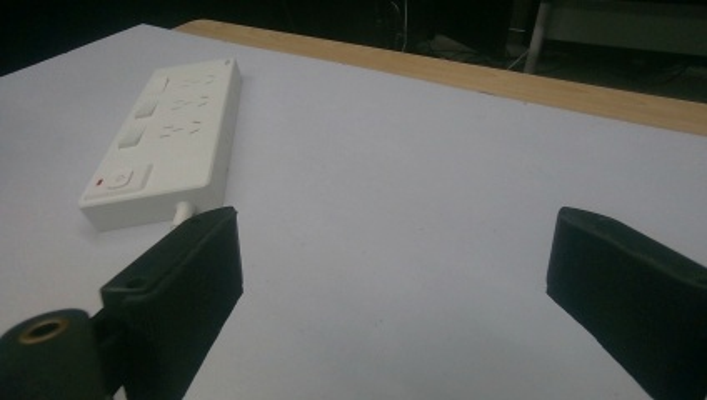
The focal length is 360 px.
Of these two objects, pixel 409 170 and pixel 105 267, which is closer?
pixel 105 267

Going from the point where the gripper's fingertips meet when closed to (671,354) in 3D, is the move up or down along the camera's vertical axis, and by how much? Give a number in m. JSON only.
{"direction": "down", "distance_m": 0.021}

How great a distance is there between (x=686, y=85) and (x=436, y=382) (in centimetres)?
206.4

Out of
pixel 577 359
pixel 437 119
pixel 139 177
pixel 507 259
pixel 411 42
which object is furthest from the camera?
pixel 411 42

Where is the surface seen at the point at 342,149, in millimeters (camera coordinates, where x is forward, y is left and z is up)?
(295, 8, 41)

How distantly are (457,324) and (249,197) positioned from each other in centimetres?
16.2

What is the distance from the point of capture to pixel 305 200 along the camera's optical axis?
0.25 m

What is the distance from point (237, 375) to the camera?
0.551 feet

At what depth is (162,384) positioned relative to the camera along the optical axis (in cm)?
5.9

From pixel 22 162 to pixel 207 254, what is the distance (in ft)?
1.18

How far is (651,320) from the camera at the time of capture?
0.07 metres

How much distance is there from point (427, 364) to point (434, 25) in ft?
7.22

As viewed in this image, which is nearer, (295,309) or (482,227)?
(295,309)

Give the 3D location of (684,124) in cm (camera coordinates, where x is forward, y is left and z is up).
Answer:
(30.8, -28.4, 6.5)

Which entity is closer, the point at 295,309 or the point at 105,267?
the point at 295,309

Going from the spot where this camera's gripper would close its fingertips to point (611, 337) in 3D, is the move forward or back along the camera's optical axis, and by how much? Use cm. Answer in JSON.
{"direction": "back", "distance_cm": 3.5}

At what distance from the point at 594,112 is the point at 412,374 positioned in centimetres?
30.4

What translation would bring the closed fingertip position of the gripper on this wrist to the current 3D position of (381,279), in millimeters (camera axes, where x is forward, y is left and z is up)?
(89, -7, -38)

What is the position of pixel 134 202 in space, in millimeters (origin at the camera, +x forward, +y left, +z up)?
(237, 143, -2)

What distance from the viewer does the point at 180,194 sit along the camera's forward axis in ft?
0.78

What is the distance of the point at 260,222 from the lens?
0.24 meters

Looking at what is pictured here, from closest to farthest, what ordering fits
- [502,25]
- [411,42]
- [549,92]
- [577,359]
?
[577,359], [549,92], [502,25], [411,42]

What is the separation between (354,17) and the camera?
153.0cm

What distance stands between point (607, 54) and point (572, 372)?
2.03 m

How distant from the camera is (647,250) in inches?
2.80

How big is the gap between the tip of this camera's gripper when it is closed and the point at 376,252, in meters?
0.11

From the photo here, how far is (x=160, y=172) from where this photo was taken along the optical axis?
25.0cm
